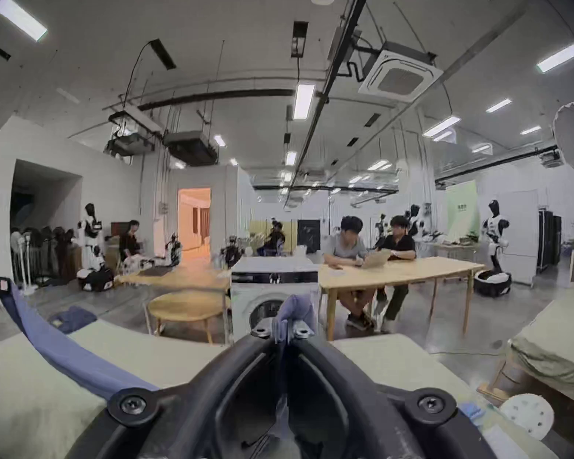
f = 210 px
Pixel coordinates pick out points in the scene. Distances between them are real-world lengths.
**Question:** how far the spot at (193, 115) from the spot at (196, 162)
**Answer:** 2.136 m.

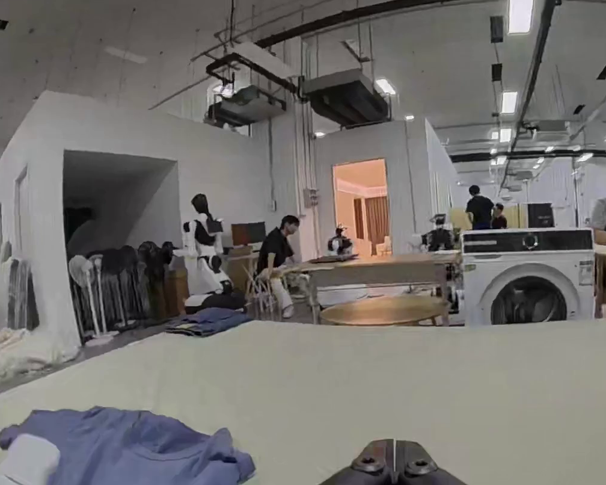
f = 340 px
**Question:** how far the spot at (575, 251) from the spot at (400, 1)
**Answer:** 3.889 m.

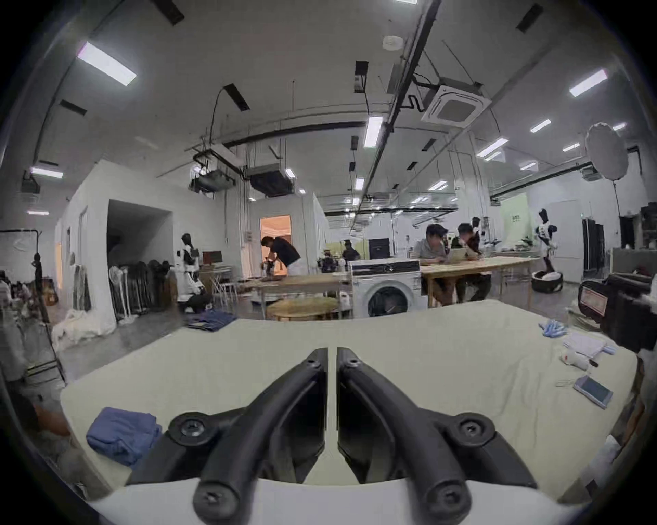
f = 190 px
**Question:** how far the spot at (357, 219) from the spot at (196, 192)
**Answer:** 6.539 m.

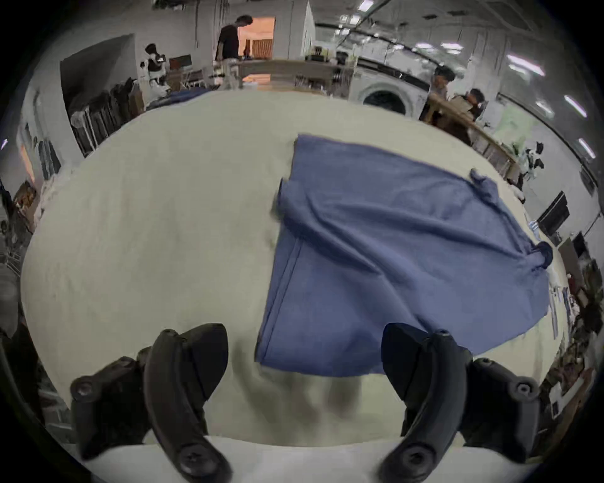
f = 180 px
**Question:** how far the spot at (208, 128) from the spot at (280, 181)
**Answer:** 0.261 m.

